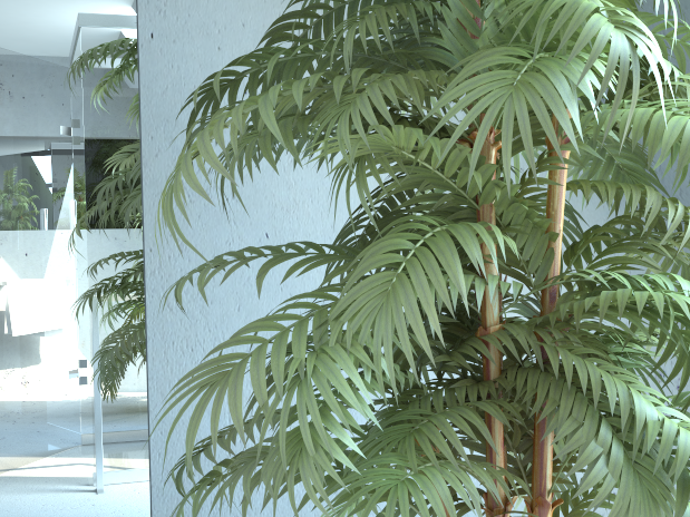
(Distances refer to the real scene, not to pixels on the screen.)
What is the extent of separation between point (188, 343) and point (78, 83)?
0.64 meters

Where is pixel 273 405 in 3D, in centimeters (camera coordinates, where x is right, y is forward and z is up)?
(-8, 107, -16)

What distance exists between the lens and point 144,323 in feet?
7.49

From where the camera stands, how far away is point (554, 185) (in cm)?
133

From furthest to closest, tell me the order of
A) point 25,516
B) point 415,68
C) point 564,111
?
point 25,516 → point 415,68 → point 564,111

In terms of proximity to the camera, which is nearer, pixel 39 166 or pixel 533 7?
pixel 533 7

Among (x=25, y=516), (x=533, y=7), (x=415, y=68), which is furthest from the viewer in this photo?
(x=25, y=516)

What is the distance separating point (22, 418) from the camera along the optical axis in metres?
2.20

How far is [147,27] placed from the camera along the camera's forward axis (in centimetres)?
227

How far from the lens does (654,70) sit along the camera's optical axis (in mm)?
905

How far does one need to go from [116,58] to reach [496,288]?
1.29 m

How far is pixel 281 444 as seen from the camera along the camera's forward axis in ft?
3.44

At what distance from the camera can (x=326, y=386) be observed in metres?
1.05

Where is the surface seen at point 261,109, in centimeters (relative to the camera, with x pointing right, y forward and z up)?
(-10, 113, 17)

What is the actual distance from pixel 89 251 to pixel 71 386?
12.1 inches

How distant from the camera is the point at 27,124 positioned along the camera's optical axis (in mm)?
2202

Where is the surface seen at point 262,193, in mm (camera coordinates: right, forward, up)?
(-196, 2350, 155)

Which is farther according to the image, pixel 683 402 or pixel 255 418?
pixel 683 402

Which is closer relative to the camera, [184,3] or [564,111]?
[564,111]

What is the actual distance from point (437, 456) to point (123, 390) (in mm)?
1176

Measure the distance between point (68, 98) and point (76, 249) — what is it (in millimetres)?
339

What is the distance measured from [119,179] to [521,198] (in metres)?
1.13

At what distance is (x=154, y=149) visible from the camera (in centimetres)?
227
